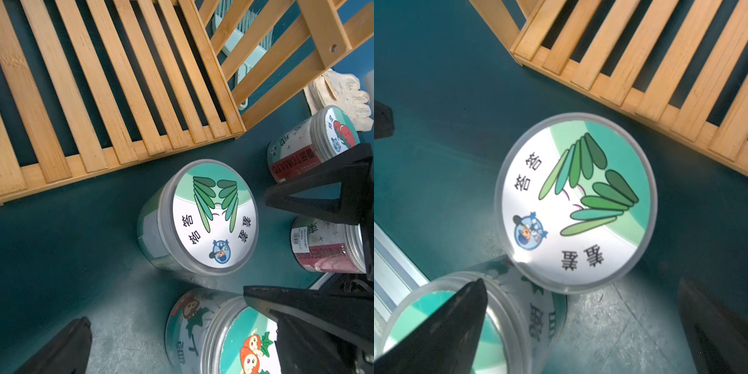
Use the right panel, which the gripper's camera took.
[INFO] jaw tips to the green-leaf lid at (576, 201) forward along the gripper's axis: 27 mm
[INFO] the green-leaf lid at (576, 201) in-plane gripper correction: left: 2 mm, then up: 30 mm
